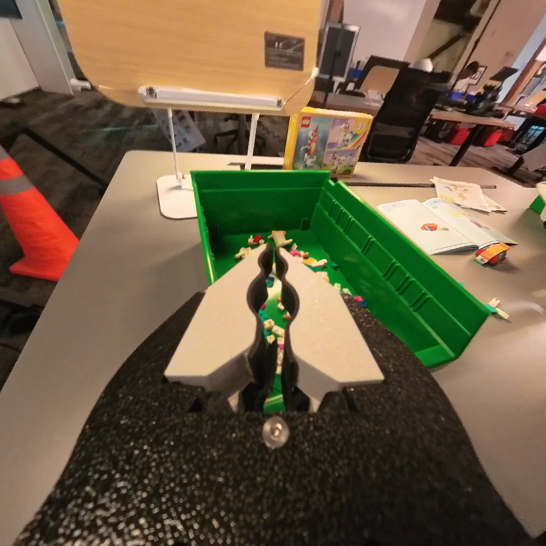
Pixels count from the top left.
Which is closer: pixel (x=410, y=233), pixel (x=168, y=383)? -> Pixel (x=168, y=383) is nearer the lens.
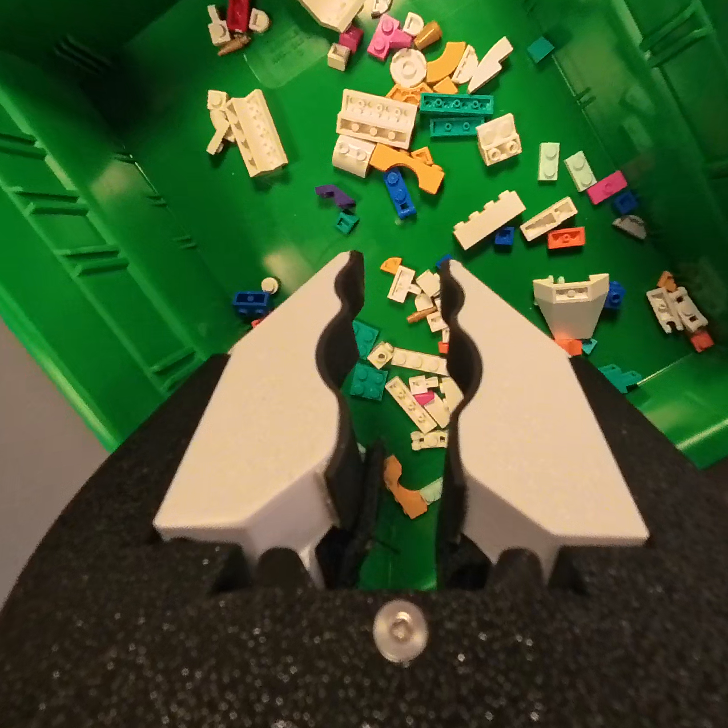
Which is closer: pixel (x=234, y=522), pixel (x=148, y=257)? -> Pixel (x=234, y=522) is nearer the lens.
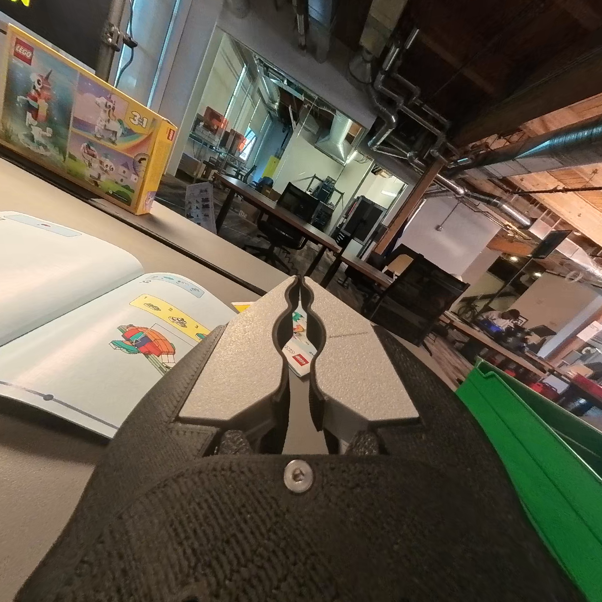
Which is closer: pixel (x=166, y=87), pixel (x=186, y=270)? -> Pixel (x=186, y=270) is nearer the lens.
